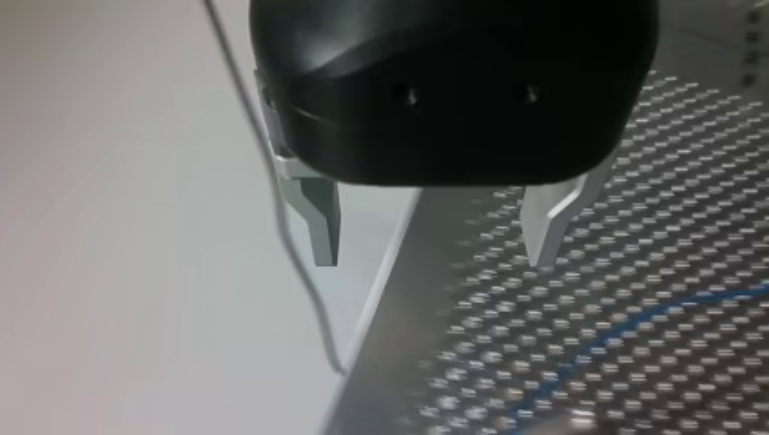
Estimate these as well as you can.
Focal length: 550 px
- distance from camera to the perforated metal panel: 0.455 metres.
